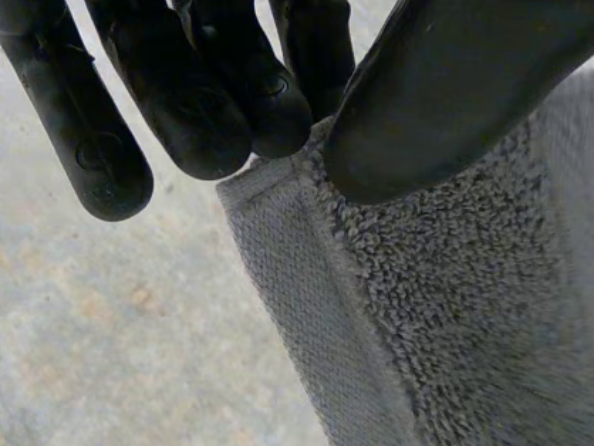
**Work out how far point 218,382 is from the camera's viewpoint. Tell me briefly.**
The photo places point 218,382 at a depth of 69.7 cm.

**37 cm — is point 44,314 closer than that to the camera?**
no

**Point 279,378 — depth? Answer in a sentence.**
From where the picture was taken, point 279,378 is about 71.0 cm away.

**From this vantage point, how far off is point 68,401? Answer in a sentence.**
The distance between the camera and point 68,401 comes out to 66.5 cm.

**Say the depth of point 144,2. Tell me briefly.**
The photo places point 144,2 at a depth of 12.5 cm.

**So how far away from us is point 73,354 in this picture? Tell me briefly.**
The camera is separated from point 73,354 by 67.3 cm.

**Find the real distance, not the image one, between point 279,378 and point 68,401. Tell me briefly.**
Straight-line distance, point 279,378 to point 68,401: 25.6 cm.

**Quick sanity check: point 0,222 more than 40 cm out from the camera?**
yes

